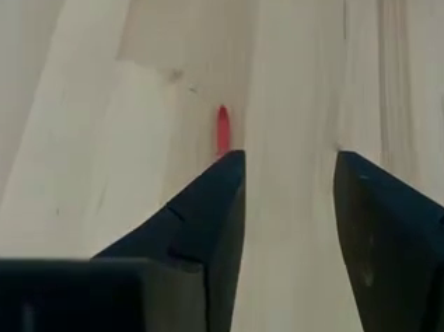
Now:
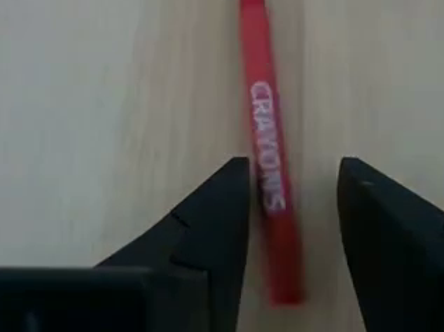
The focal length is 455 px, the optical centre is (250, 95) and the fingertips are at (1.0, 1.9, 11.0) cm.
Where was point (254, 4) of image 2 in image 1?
[224, 119]
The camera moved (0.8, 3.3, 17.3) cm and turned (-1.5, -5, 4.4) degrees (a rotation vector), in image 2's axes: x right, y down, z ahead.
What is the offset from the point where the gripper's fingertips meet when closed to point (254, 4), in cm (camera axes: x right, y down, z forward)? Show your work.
Same point in image 1: (224, 119)
Lens distortion: small
Without the rotation = (224, 119) rotated by (1.5, 5, -4.4) degrees = (265, 107)
Shift in y = 107 - 4 = 103 px
Pixels from centre = 107 - 95 = 12 px
Depth = (focal length · move down - pixels from centre · move ahead) / shift = (455 · 3.3 - 12 · 17.3) / 103 = (1501.5 - 207.6) / 103 = 1293.9 / 103 = 12.6 cm
Right of the camera = (x - centre x) · depth / focal length = (254 - 250) · 12.6 / 455 = 0.1 cm
Down from the camera = (y - centre y) · depth / focal length = (4 - 95) · 12.6 / 455 = -2.5 cm
Offset = (right, down, depth) - fingertips = (0.1, -2.5, 12.6) - (1.0, 1.9, 11.0) = (-0.9, -4.4, 1.6) cm
Would the fingertips close on that exact spot? no
